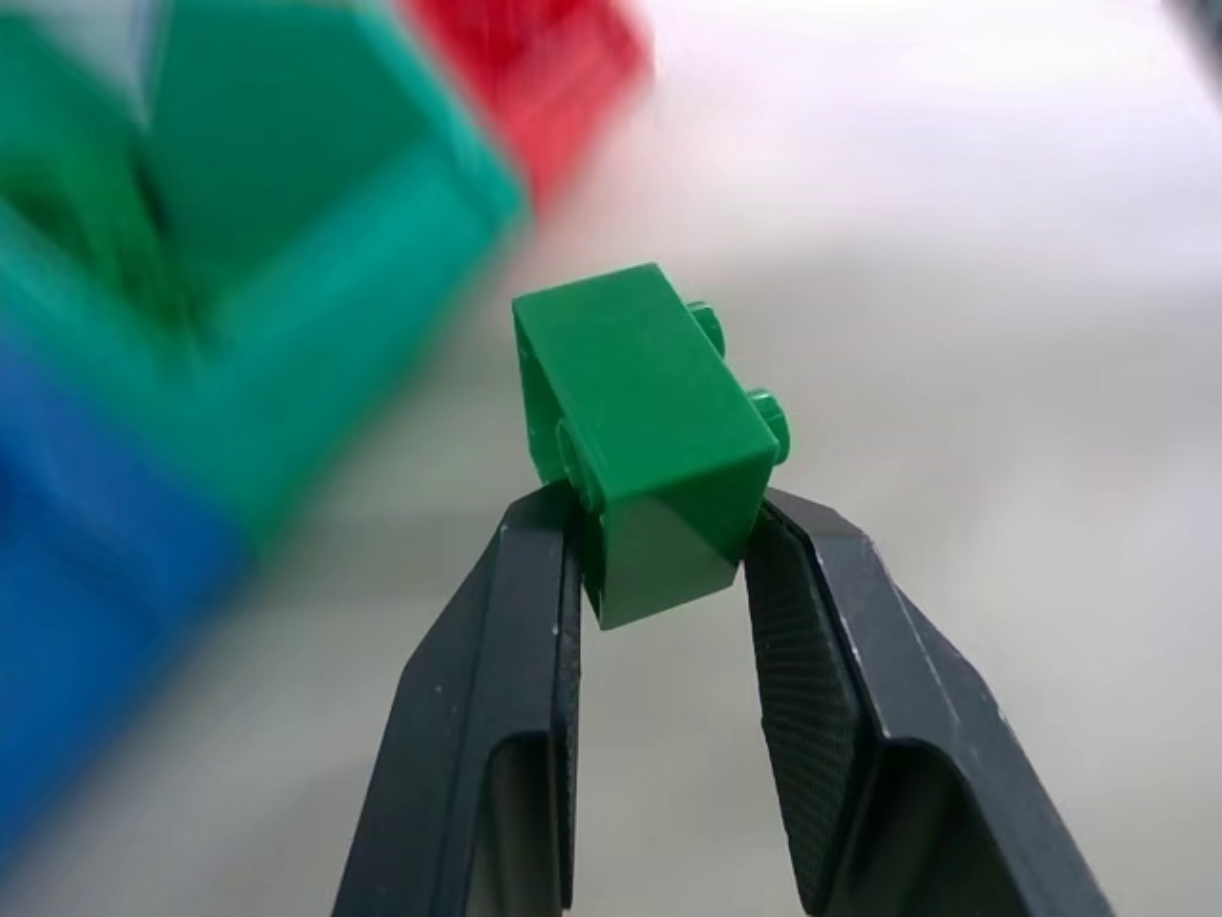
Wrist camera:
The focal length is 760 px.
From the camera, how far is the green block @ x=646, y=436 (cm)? Roughly 8.1 centimeters from the viewpoint.
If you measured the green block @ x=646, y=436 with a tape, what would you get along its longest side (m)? Maybe 0.044 meters.
